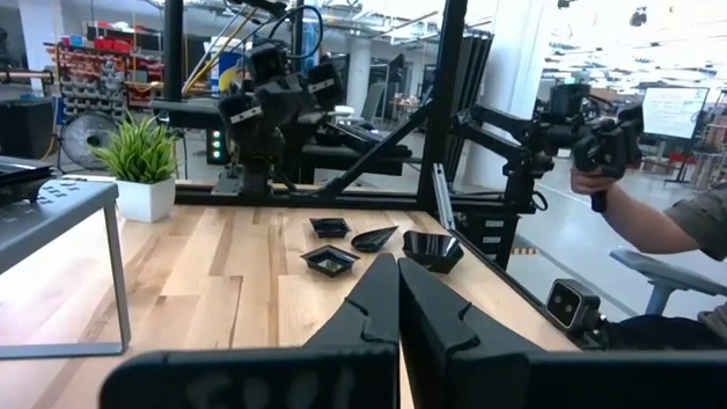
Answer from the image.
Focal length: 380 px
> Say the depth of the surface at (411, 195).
~86 cm
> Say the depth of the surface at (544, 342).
~40 cm
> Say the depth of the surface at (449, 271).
~56 cm
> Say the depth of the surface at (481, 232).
~87 cm
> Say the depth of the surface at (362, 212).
~78 cm
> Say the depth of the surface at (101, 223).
~59 cm
